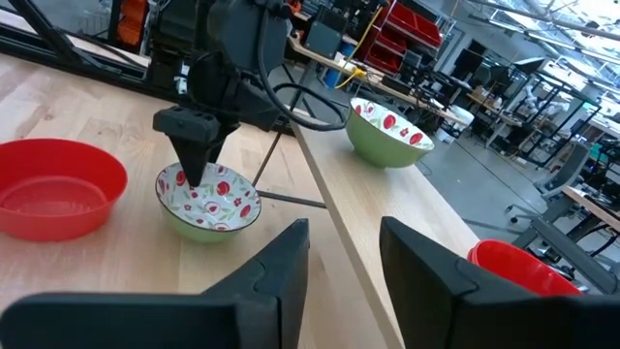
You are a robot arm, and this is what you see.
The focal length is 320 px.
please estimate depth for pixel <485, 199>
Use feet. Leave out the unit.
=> 11.1
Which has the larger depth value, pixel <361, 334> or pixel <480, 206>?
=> pixel <480, 206>
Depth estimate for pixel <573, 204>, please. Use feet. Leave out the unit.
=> 6.7
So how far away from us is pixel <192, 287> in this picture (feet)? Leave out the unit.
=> 1.0
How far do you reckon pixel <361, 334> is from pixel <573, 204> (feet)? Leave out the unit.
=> 7.8
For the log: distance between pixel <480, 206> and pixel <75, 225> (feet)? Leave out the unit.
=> 11.5
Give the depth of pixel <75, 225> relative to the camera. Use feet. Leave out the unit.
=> 0.9
